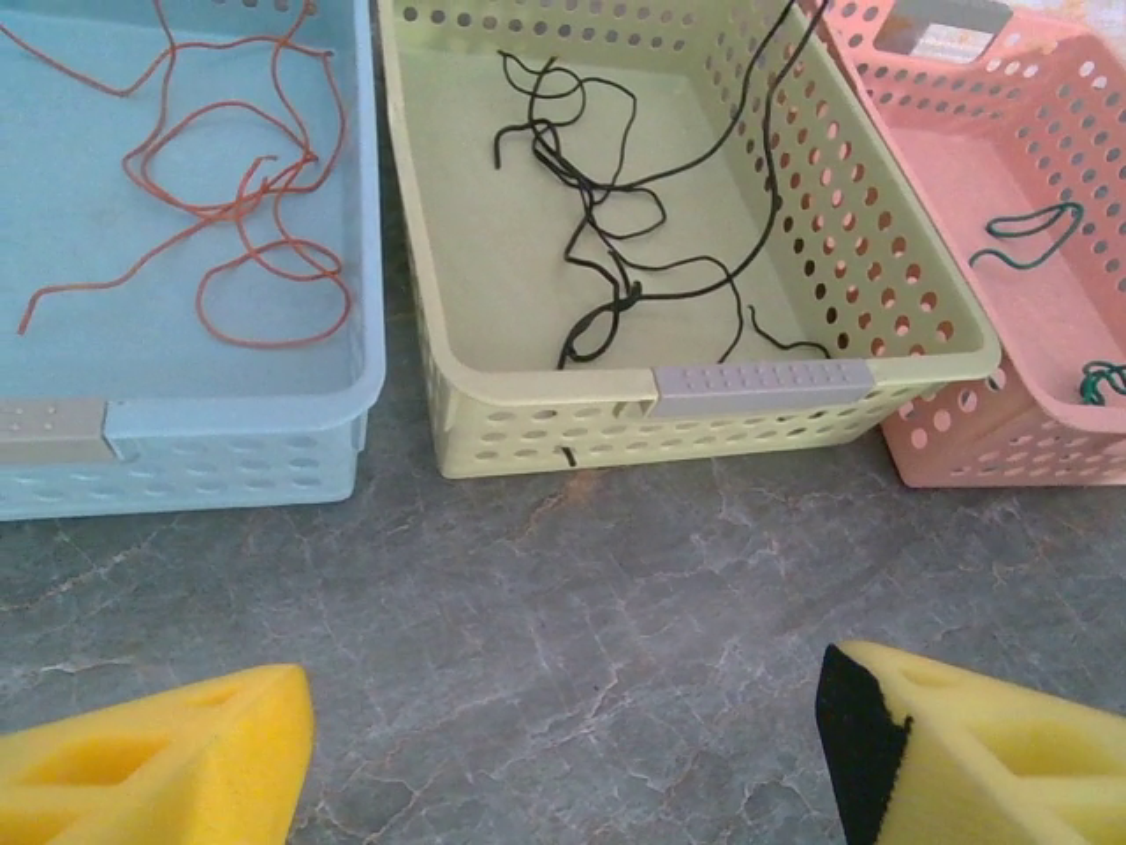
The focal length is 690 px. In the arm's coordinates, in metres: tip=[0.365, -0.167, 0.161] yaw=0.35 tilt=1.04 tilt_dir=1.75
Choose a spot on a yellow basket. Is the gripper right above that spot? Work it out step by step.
Yellow basket: pixel (766, 382)
Going straight down, the gripper lands at: (438, 781)
Offset right in the image ~ 0.081 m
Offset up in the image ~ 0.106 m
Image right, in the arm's axes = (cos(yaw), sin(yaw)) = (cos(0.35), sin(0.35)) = (0.939, 0.343)
Image up, in the arm's axes = (-sin(yaw), cos(yaw)) = (-0.343, 0.939)
Move = offset right * image right + offset up * image up = 0.081 * (0.939, 0.343) + 0.106 * (-0.343, 0.939) = (0.040, 0.127) m
Target = tip + move = (0.365, -0.167) + (0.040, 0.127) = (0.405, -0.040) m
Length of the move = sqrt(0.040**2 + 0.127**2) = 0.133 m
Lined up (within 0.02 m)? 0.133 >= 0.02, so no
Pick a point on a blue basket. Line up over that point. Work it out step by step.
Blue basket: pixel (361, 396)
Going straight down, the gripper lands at: (438, 781)
Offset right in the image ~ -0.037 m
Offset up in the image ~ 0.082 m
Image right, in the arm's axes = (cos(yaw), sin(yaw)) = (cos(0.35), sin(0.35)) = (0.939, 0.343)
Image up, in the arm's axes = (-sin(yaw), cos(yaw)) = (-0.343, 0.939)
Move = offset right * image right + offset up * image up = -0.037 * (0.939, 0.343) + 0.082 * (-0.343, 0.939) = (-0.063, 0.064) m
Target = tip + move = (0.365, -0.167) + (-0.063, 0.064) = (0.302, -0.103) m
Length of the move = sqrt((-0.063)**2 + 0.064**2) = 0.090 m
Lined up before moving (within 0.02 m)? 0.090 >= 0.02, so no
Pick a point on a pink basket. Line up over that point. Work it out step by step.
Pink basket: pixel (986, 449)
Going straight down, the gripper lands at: (438, 781)
Offset right in the image ~ 0.203 m
Offset up in the image ~ 0.120 m
Image right, in the arm's axes = (cos(yaw), sin(yaw)) = (cos(0.35), sin(0.35)) = (0.939, 0.343)
Image up, in the arm's axes = (-sin(yaw), cos(yaw)) = (-0.343, 0.939)
Move = offset right * image right + offset up * image up = 0.203 * (0.939, 0.343) + 0.120 * (-0.343, 0.939) = (0.149, 0.182) m
Target = tip + move = (0.365, -0.167) + (0.149, 0.182) = (0.514, 0.015) m
Length of the move = sqrt(0.149**2 + 0.182**2) = 0.235 m
Lined up before moving (within 0.02 m)? 0.235 >= 0.02, so no
